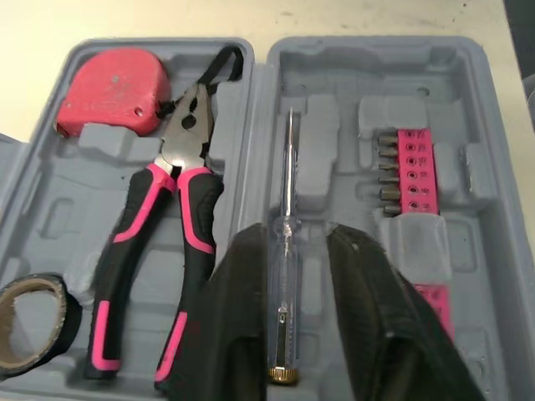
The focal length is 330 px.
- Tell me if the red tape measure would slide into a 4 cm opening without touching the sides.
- no
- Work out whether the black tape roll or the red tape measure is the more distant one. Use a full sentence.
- Out of the black tape roll and the red tape measure, the one further from the camera is the red tape measure.
